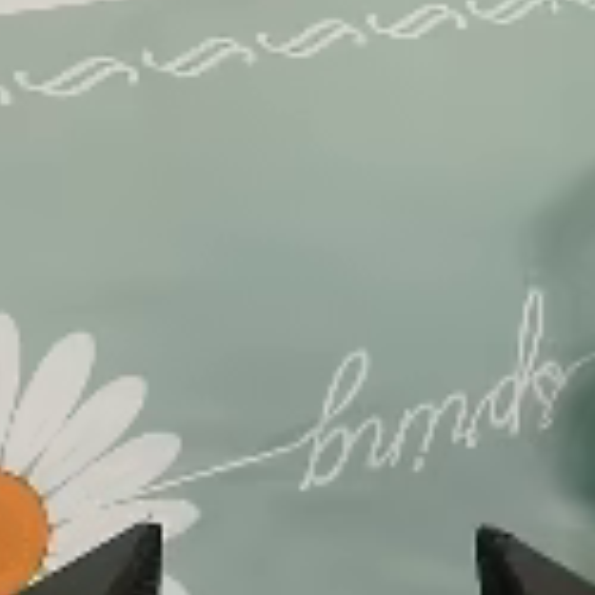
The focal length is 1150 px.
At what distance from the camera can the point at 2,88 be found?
1.014 ft

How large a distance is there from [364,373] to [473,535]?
0.215 feet

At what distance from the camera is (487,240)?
363 mm

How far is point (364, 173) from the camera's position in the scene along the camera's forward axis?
348mm

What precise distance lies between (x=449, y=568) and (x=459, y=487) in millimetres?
26

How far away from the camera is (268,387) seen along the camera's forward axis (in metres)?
0.336

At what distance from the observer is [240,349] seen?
0.333 meters

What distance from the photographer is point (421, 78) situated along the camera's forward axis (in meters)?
0.355

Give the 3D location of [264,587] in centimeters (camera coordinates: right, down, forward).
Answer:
(-1.0, 8.6, 33.4)

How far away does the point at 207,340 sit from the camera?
0.329m

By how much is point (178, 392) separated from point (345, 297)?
0.192 feet

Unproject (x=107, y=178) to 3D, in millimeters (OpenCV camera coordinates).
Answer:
(-52, -32, 319)

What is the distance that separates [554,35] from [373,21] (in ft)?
0.210

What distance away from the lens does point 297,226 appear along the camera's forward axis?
339 millimetres

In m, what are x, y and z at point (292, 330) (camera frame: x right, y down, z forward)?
(-0.001, 0.010, 0.339)

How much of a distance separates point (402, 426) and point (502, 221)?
7.3 cm

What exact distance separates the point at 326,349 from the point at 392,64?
89 mm

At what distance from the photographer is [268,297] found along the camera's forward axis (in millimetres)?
336
